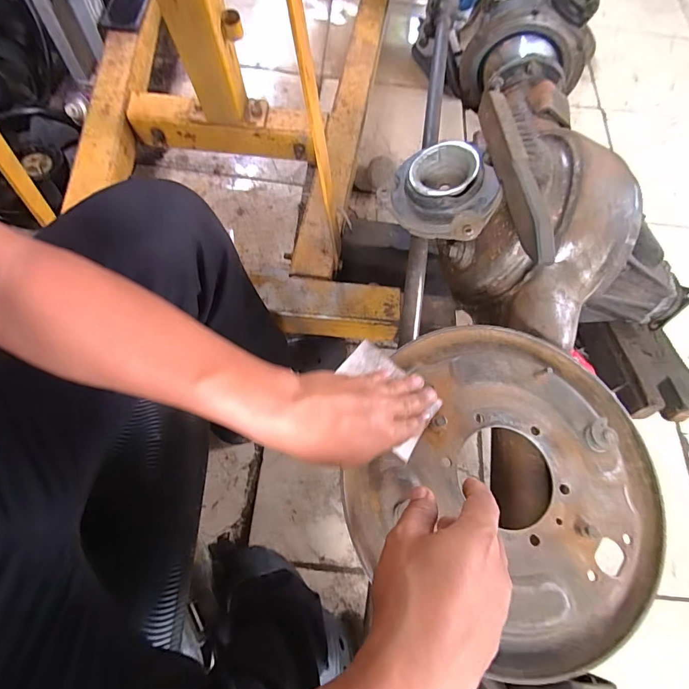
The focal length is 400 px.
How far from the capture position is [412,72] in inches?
44.26

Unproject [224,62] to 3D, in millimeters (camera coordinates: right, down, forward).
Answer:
(-187, -439, 610)

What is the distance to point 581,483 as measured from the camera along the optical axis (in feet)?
1.237

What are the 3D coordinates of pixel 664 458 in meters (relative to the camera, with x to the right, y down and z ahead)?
(0.592, 0.212, 0.744)

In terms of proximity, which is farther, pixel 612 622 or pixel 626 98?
pixel 626 98

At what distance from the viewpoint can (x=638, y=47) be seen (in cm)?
113.9

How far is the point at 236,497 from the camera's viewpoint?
67.9 cm

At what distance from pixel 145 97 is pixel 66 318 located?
0.734 metres

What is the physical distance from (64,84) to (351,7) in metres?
0.793

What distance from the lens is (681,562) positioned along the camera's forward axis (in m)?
0.683

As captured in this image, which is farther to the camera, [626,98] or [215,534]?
[626,98]

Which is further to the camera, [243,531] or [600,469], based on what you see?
[243,531]

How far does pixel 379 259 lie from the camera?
0.722 m

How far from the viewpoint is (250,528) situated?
661mm

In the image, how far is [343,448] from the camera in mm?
297

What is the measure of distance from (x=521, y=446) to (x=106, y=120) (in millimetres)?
899

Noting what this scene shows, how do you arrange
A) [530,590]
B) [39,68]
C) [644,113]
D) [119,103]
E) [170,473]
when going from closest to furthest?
1. [530,590]
2. [170,473]
3. [119,103]
4. [39,68]
5. [644,113]

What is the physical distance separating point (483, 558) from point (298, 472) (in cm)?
51.7

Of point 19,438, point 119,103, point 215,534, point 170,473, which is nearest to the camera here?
point 19,438

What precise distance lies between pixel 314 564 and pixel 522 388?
0.459 metres

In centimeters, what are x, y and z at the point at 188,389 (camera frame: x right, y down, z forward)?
(-10.7, 3.0, 26.8)

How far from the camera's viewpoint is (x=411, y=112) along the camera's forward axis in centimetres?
105.9

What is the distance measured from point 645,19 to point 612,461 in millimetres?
1462
